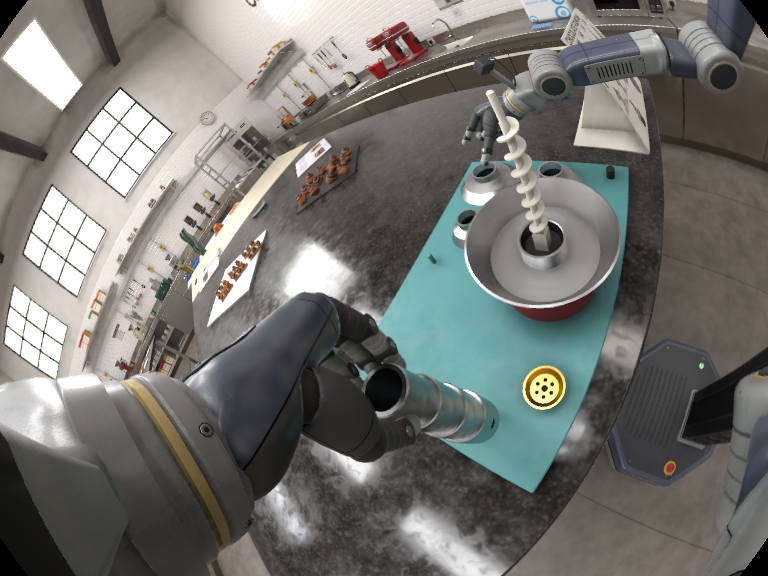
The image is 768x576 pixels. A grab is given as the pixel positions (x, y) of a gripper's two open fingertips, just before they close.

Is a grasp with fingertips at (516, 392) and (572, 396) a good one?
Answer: Yes

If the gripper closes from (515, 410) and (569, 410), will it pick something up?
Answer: No

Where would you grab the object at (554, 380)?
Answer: [[518, 401], [570, 377]]

